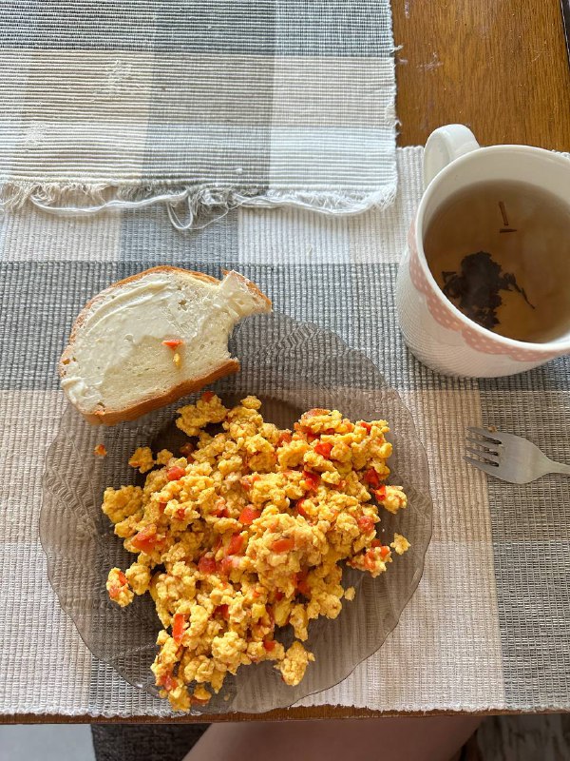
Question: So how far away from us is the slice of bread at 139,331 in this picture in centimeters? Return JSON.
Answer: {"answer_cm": 45.2}

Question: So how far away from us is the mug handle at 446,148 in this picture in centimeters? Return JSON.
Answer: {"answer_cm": 43.1}

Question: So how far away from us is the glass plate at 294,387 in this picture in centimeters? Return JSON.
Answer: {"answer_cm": 46.5}

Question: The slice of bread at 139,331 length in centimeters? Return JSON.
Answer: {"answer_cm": 10.6}

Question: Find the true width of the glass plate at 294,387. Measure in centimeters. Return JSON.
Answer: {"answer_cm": 18.9}

